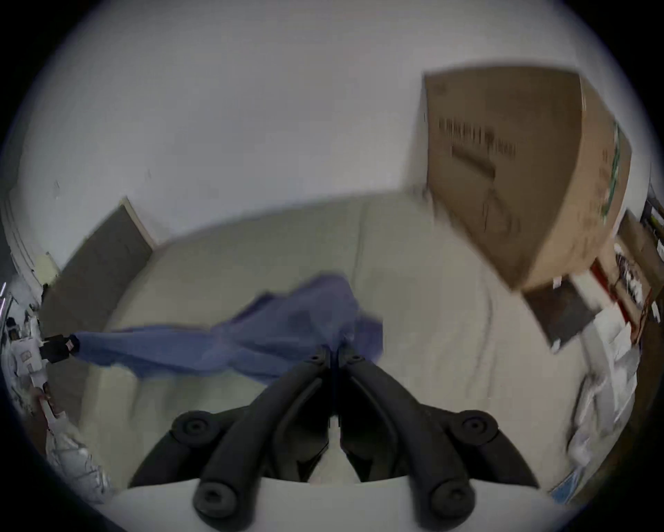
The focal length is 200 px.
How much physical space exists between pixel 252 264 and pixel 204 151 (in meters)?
0.552

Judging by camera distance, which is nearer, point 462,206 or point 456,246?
point 456,246

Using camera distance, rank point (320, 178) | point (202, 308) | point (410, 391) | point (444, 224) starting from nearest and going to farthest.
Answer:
point (410, 391) → point (202, 308) → point (444, 224) → point (320, 178)

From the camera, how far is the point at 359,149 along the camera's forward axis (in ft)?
2.132

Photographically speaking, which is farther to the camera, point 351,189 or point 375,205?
point 351,189

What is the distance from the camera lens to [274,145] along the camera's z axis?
626mm

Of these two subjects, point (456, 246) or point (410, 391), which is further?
point (456, 246)

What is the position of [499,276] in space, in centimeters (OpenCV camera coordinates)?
(38.2, 2.4, 34.0)

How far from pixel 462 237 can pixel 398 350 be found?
364 mm

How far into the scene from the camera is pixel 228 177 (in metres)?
0.694

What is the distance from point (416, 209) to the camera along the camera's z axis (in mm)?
576

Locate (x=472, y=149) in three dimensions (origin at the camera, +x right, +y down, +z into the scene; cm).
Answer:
(37.9, -31.5, 37.9)

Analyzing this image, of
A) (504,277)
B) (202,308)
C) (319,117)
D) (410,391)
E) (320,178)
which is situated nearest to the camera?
(410,391)

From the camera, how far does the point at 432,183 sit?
683 mm

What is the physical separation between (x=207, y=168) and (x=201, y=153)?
0.072 m

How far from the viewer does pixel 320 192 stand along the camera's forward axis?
2.530 ft

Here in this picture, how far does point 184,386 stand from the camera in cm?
27.5

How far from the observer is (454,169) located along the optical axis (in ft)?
1.637

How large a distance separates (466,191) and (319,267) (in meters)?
0.484

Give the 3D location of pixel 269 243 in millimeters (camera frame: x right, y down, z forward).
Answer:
(-189, -68, 572)

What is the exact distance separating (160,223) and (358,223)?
3.509ft

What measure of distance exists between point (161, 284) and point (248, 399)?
1.923 feet

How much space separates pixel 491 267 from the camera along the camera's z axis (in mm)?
363
